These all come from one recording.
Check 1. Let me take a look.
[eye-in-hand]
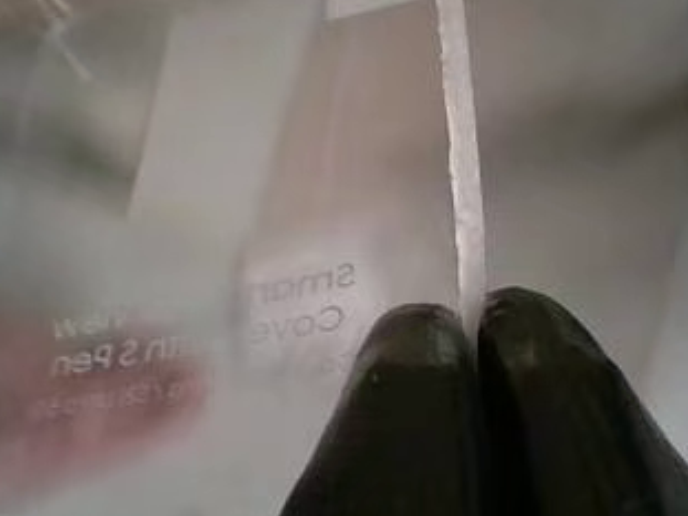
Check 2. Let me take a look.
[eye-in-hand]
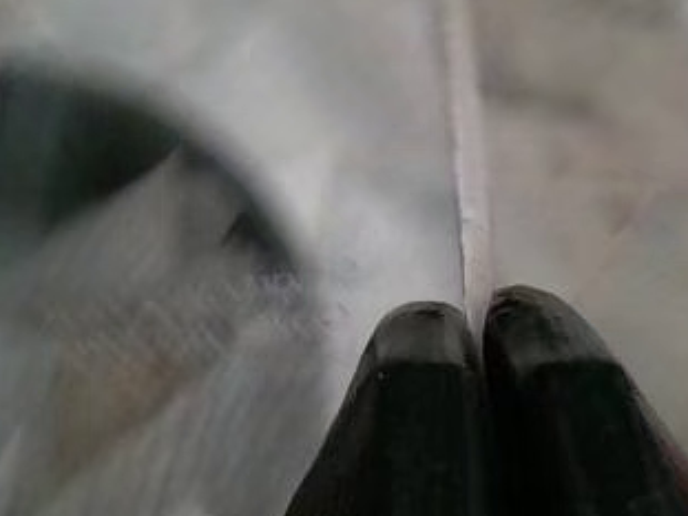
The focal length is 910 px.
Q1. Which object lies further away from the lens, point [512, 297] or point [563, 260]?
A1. point [563, 260]

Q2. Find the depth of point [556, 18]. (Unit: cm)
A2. 90.6cm

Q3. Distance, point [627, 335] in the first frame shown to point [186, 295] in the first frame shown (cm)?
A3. 58.0cm

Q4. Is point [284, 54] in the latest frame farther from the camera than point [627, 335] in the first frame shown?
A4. yes

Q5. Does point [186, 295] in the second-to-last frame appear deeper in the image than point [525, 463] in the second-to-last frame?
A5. yes

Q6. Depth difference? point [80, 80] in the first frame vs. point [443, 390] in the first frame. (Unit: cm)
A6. 10.3cm

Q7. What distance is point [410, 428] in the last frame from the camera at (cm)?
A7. 6.3cm

